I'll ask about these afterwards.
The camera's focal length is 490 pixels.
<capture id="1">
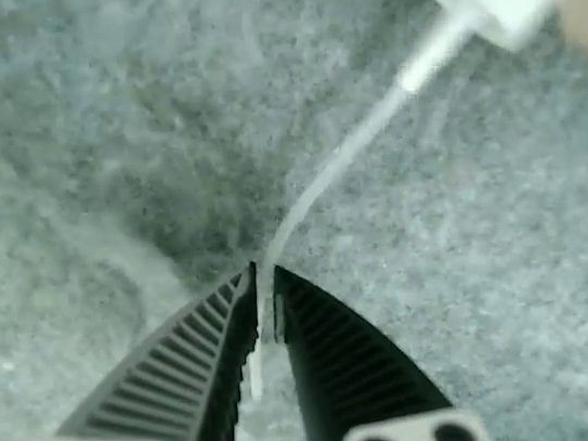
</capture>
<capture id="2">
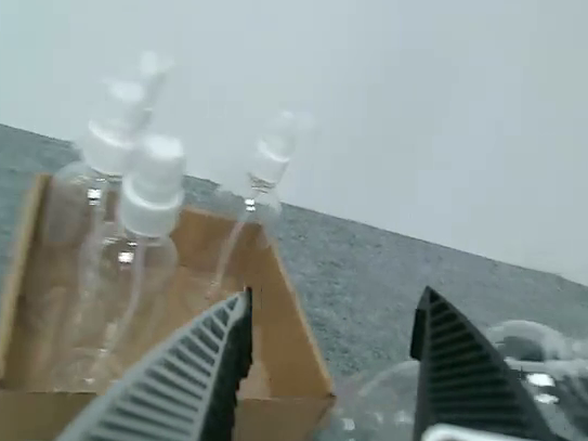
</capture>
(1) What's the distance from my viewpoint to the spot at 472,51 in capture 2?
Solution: The spot at 472,51 in capture 2 sits about 47.3 cm away.
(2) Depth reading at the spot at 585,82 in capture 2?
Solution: Its depth is about 53.6 cm.
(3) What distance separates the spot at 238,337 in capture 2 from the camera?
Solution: 11.8 cm or so.
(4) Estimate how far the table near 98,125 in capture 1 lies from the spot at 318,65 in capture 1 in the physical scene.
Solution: Somewhere around 5.6 cm.
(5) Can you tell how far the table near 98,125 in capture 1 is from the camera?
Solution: Its depth is about 12.3 cm.
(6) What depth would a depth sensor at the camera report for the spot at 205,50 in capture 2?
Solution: Estimated at 42.9 cm.
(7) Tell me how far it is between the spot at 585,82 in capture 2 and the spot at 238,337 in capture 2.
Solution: Approximately 56.6 cm.
